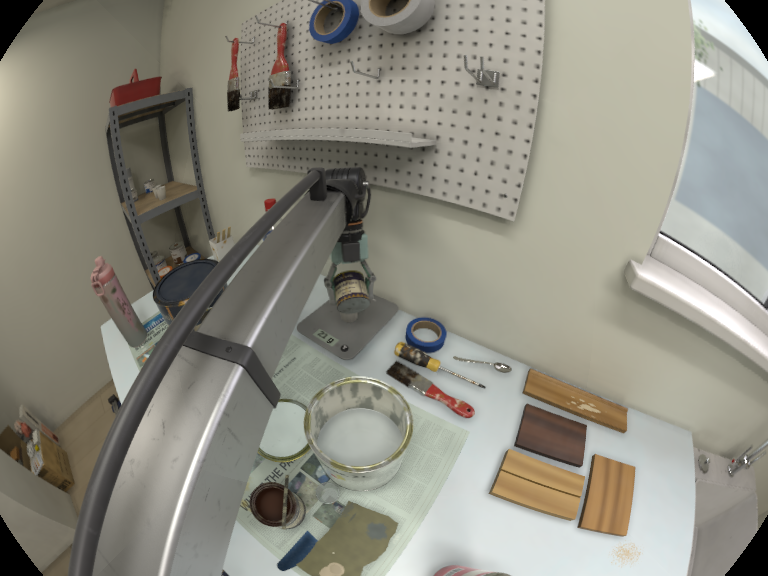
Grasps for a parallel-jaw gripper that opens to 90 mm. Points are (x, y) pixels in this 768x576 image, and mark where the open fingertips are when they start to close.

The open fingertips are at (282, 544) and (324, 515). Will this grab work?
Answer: No

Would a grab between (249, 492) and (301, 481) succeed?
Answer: Yes

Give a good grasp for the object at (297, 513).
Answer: [[268, 480], [303, 524]]

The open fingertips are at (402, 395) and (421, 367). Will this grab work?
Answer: No

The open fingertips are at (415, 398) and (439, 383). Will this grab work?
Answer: Yes

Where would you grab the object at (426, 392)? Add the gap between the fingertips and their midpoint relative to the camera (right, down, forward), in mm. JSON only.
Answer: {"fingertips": [[422, 401], [437, 382]], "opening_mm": 57, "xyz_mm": [92, 207, 504]}

